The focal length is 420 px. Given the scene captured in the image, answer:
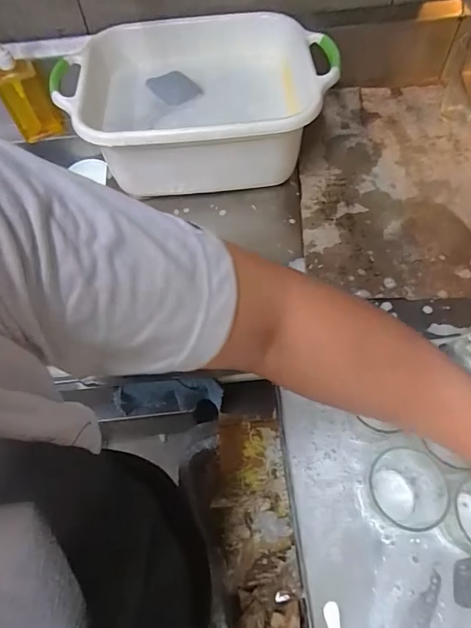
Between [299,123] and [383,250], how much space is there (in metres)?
0.244

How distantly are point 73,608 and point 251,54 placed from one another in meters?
0.873

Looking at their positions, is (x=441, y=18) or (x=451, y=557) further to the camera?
(x=441, y=18)

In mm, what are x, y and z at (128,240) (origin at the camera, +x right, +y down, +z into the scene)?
(-56, -38, 214)

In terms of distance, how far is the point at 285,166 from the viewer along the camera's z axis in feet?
2.377

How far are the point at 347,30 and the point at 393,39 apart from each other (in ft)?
0.343

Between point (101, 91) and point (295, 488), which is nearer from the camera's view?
point (295, 488)

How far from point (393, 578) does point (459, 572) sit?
72mm

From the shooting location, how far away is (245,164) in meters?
0.702

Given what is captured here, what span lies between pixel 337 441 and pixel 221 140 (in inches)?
18.47

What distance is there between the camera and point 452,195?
2.375 ft

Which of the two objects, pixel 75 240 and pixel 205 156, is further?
pixel 205 156

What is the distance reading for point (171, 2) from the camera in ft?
2.622

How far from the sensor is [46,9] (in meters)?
0.759

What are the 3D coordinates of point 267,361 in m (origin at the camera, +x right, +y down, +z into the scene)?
(0.023, 0.033, 0.302)

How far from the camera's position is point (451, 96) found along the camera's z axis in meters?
0.832

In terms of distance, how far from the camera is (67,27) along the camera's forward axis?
0.780m

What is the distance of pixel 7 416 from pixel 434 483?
0.505 meters

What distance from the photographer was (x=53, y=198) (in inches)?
7.51

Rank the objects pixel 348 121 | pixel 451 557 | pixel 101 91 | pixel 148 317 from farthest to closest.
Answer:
1. pixel 348 121
2. pixel 101 91
3. pixel 451 557
4. pixel 148 317

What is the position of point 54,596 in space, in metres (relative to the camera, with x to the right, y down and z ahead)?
(-0.076, 0.119, 0.184)

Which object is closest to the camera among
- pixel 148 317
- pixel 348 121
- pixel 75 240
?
pixel 75 240

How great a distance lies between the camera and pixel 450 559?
483mm
